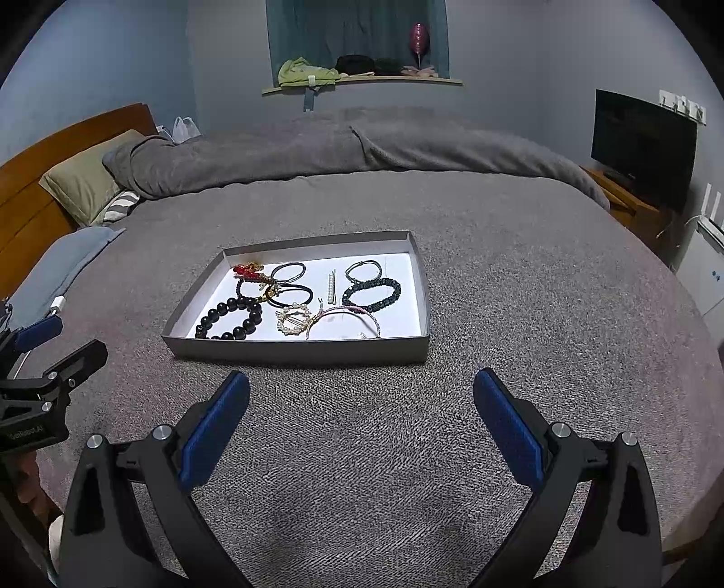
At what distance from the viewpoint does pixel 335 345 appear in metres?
0.236

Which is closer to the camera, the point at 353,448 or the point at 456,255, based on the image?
the point at 353,448

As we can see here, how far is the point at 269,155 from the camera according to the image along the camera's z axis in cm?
74.9

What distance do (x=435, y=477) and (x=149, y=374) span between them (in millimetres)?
322

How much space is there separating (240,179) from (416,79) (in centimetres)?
184.9

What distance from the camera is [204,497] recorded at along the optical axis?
15.4 cm

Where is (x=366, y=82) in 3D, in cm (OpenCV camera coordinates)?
(6.3, -170.2, 173.2)

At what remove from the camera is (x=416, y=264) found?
332mm

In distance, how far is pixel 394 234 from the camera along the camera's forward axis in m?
0.374

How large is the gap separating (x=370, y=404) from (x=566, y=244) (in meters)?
0.422

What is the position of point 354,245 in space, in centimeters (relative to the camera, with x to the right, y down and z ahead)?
(-0.7, -7.2, 38.8)

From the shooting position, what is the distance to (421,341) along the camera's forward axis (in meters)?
0.230

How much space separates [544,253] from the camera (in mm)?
361

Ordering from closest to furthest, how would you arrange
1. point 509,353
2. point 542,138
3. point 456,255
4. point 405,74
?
point 509,353
point 456,255
point 542,138
point 405,74

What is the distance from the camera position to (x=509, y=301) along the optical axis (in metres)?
0.296

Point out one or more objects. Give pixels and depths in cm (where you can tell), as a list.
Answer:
- pearl ring brooch [294, 320]
- dark bead bracelet [372, 293]
- shallow grey tray [299, 352]: 24.5 cm
- pearl hair clip [331, 286]: 34.9 cm
- black bead bracelet [230, 320]
- pink cord bracelet [344, 316]

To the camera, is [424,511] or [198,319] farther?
[198,319]

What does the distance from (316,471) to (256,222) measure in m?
0.496
